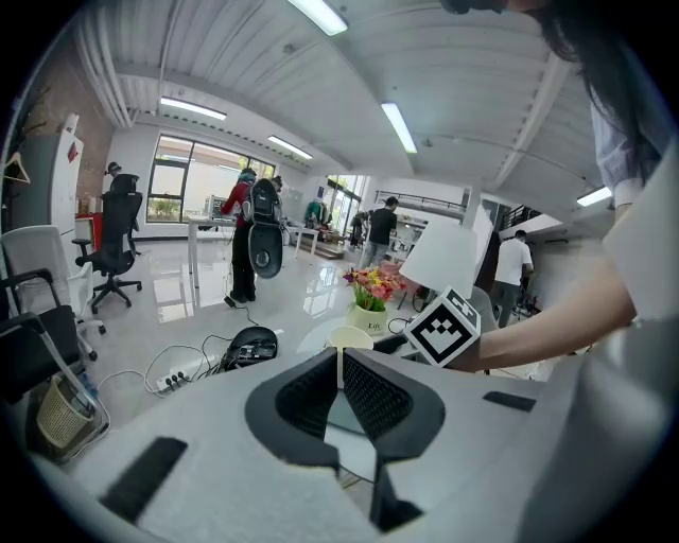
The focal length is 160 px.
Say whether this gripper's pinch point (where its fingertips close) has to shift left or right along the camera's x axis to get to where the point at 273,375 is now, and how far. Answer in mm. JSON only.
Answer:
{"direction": "left", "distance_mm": 39}

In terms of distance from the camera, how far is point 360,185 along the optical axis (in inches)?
197.38

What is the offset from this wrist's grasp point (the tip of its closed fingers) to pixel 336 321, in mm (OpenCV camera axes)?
(-17, 103, 367)

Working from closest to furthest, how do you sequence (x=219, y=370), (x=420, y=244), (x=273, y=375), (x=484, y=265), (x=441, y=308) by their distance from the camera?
(x=273, y=375), (x=441, y=308), (x=420, y=244), (x=219, y=370), (x=484, y=265)

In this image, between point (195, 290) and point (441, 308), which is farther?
point (195, 290)

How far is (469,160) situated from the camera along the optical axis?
2181 millimetres

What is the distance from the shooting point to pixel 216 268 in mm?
2138

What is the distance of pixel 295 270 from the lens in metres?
2.84

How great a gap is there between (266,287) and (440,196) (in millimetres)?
4835

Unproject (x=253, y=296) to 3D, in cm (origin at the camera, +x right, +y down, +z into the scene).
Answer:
(-94.4, 27.9, 161.6)

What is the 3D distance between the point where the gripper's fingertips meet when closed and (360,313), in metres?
0.34

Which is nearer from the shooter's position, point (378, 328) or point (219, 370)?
point (378, 328)

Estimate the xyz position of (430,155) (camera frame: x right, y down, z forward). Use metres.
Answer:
(1.822, -2.333, 2.569)

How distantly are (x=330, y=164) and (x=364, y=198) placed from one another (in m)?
1.52

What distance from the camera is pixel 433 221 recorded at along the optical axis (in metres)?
0.39

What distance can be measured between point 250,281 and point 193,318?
0.66 metres

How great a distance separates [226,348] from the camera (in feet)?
3.09

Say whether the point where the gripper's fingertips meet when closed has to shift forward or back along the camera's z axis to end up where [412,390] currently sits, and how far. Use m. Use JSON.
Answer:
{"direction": "back", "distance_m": 0.057}

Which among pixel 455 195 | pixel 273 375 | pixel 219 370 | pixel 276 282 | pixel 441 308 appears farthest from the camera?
pixel 455 195

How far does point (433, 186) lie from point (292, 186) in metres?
4.35

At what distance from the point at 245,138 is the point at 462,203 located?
609.3 cm

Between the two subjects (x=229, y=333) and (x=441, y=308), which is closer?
(x=441, y=308)

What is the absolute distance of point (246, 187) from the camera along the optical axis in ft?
4.08

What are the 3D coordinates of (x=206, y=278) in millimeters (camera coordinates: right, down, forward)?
(-1777, 101, 1781)

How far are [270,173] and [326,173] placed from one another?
70.33 inches

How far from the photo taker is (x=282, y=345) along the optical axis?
45.67 inches

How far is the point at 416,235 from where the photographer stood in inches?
131.60
